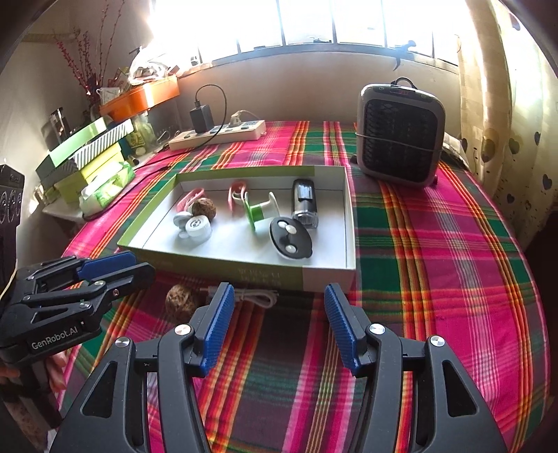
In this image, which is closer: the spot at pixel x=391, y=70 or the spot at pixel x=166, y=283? the spot at pixel x=166, y=283
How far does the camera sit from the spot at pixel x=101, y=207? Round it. 0.32 m
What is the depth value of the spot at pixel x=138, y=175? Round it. 0.41 m
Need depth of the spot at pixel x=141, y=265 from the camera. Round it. 0.13 m
